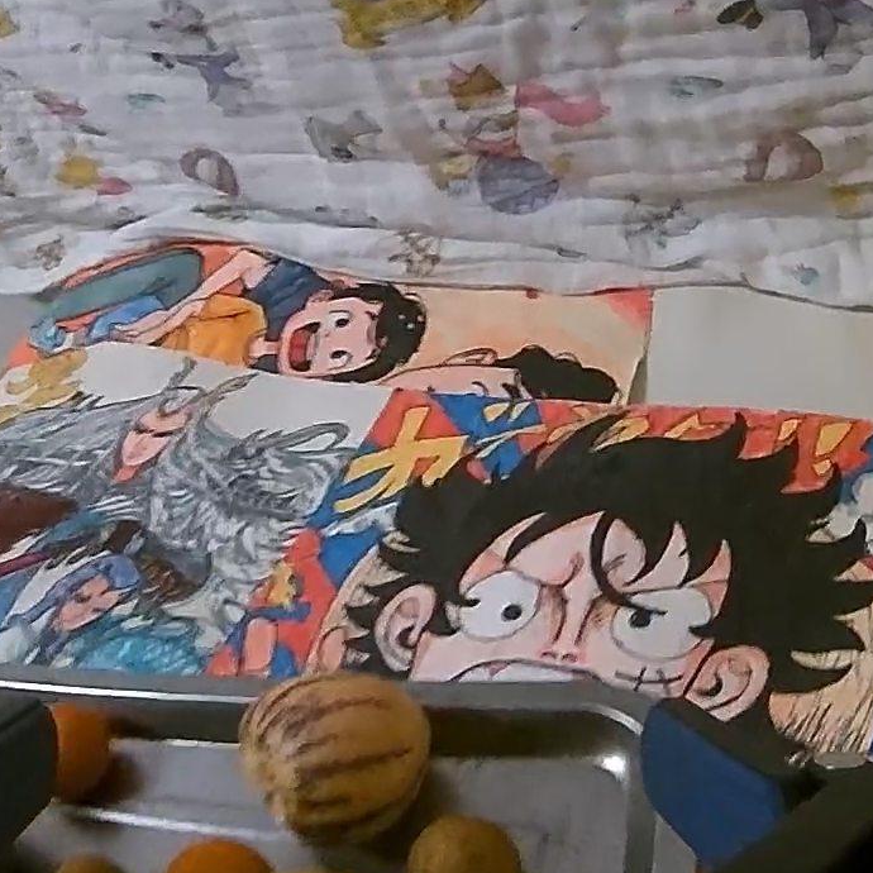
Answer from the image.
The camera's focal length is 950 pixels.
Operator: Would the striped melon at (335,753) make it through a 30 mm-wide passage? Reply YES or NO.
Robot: NO
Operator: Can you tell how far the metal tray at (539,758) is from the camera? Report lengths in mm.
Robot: roughly 274 mm
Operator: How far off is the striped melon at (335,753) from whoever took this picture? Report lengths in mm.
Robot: roughly 247 mm
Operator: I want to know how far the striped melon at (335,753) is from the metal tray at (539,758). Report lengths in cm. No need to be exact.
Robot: roughly 7 cm
